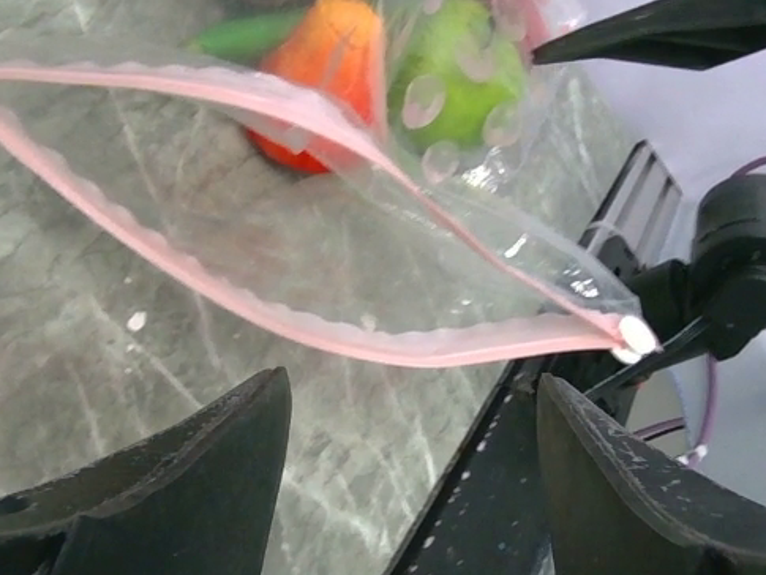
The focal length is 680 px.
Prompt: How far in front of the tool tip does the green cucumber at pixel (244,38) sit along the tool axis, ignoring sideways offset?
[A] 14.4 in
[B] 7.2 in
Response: B

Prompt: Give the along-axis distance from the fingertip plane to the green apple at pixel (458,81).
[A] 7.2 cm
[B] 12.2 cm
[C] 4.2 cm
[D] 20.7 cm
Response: D

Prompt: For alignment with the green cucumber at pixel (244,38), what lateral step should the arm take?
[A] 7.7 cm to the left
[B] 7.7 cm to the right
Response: A

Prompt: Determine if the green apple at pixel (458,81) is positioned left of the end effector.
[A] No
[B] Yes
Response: A

